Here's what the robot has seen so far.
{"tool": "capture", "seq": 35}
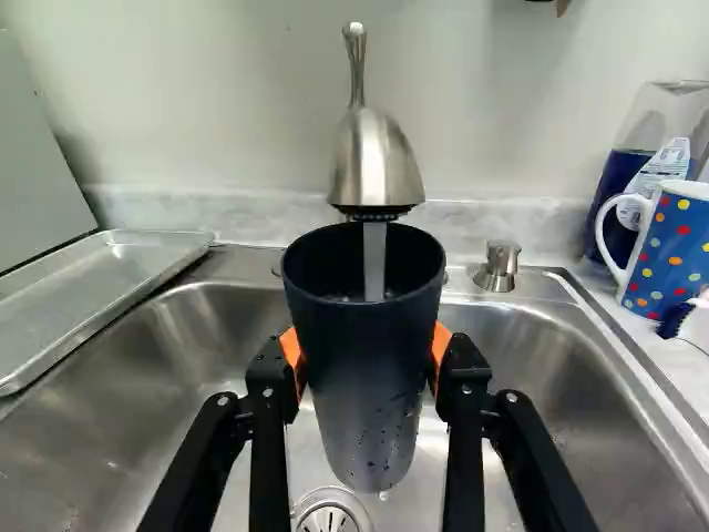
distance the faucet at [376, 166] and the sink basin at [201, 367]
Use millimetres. ~436 mm.
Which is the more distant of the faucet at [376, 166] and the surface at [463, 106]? The surface at [463, 106].
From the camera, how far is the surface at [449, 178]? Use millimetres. ~414 mm.
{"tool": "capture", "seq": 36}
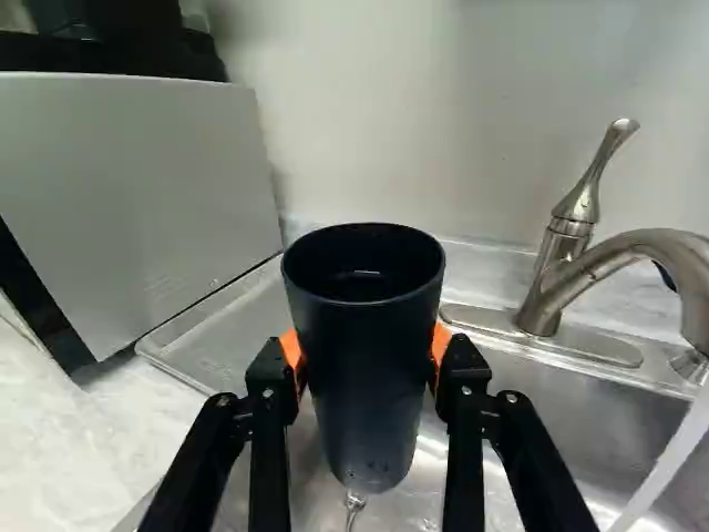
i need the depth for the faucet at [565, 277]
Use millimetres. ~295 mm.
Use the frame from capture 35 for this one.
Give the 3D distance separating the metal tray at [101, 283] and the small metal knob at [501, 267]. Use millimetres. ~571 mm.
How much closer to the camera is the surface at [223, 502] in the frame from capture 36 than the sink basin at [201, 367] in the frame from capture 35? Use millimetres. 177 mm.
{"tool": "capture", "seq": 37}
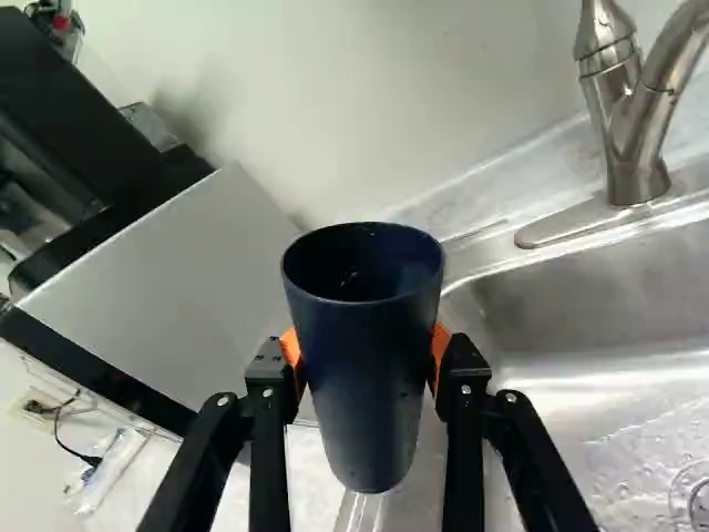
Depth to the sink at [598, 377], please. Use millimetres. ~362 mm.
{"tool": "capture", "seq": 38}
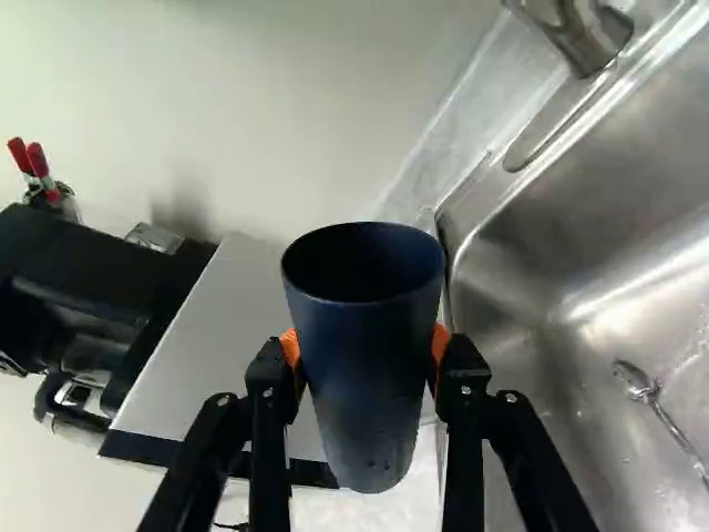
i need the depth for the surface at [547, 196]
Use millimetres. ~306 mm.
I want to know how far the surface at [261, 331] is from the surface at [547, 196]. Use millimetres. ~438 mm.
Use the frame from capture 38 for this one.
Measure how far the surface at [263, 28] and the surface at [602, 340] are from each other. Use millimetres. ~601 mm.
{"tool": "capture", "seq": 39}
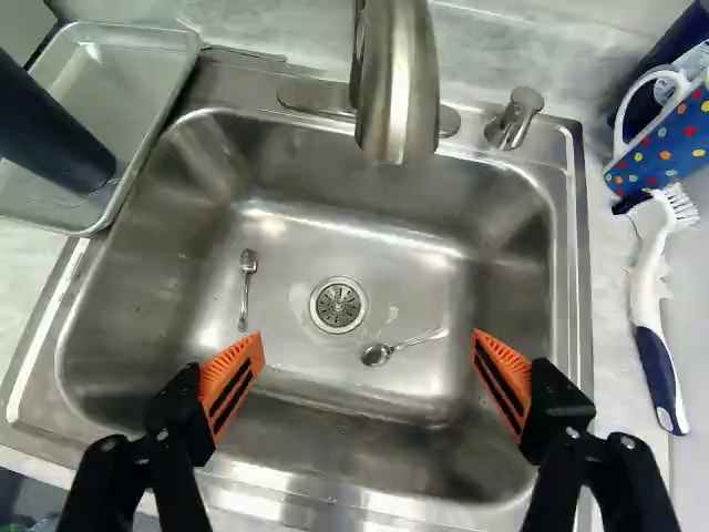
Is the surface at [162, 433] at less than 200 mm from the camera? Yep.
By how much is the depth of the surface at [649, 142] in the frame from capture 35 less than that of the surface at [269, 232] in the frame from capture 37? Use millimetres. 155 mm.
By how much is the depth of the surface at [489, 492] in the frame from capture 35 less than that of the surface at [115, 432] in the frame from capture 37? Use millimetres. 343 mm.
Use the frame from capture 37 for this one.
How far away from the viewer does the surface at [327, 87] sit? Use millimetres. ~408 mm.
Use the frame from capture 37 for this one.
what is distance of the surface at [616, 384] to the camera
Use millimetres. ~348 mm.
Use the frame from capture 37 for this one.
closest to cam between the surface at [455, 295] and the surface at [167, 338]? The surface at [167, 338].
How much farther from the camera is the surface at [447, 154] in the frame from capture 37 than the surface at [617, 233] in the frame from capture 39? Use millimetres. 81 mm.
